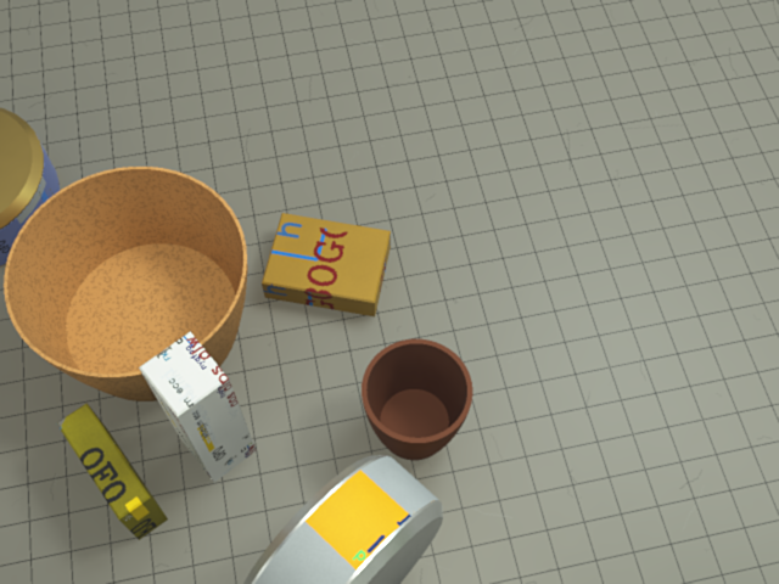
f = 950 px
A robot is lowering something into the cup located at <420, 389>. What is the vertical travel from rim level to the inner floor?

4 centimetres

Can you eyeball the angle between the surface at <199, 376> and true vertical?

90°

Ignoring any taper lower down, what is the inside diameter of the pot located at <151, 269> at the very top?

10 centimetres

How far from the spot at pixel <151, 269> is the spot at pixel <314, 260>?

8 centimetres

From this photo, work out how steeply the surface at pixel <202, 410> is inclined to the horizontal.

90°

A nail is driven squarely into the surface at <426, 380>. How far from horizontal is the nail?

11°

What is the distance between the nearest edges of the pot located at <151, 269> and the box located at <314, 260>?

1 centimetre

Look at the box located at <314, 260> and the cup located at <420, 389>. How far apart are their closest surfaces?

4 centimetres

